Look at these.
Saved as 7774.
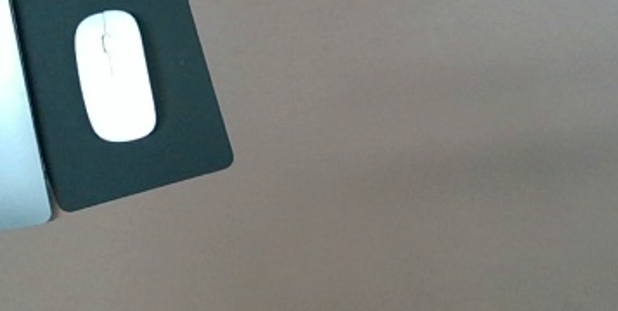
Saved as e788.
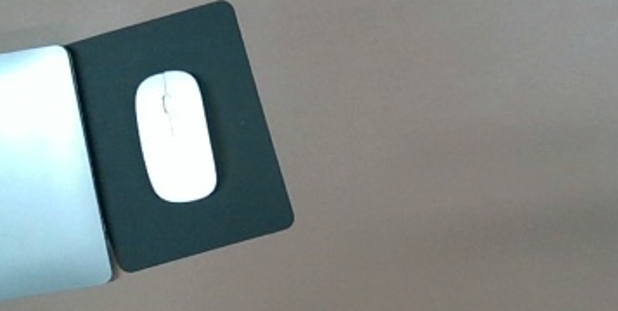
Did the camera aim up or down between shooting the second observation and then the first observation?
down
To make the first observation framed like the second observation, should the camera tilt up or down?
up
